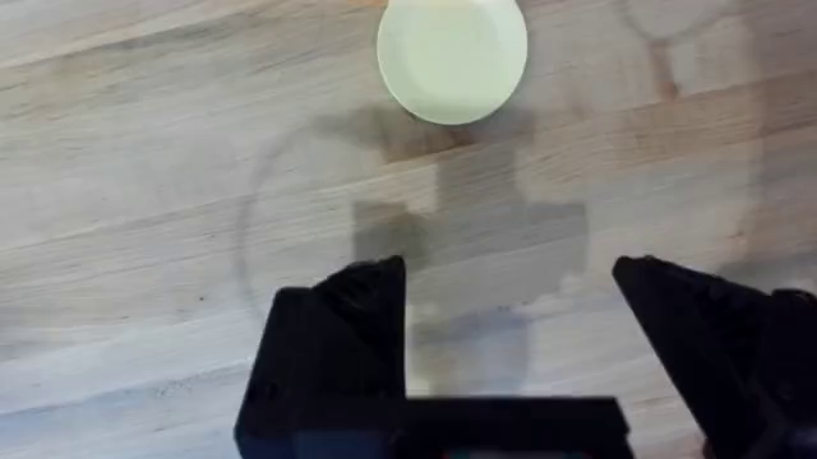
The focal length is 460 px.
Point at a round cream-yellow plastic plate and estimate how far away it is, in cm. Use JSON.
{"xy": [452, 42], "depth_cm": 35.9}
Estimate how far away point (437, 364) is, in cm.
39.9
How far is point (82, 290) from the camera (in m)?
0.390
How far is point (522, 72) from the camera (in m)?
0.365
